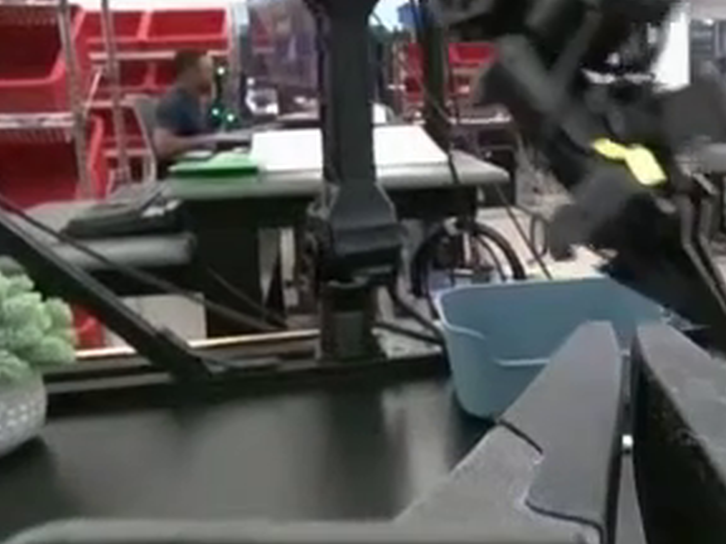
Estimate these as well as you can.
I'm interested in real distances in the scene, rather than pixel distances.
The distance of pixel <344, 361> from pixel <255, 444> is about 14 centimetres.
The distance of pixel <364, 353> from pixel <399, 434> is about 15 centimetres.
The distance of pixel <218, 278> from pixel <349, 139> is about 47 centimetres.
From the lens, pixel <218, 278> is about 116 centimetres away.
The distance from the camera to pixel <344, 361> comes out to 80 centimetres.
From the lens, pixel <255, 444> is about 68 centimetres away.
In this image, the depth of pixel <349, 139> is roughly 74 centimetres.
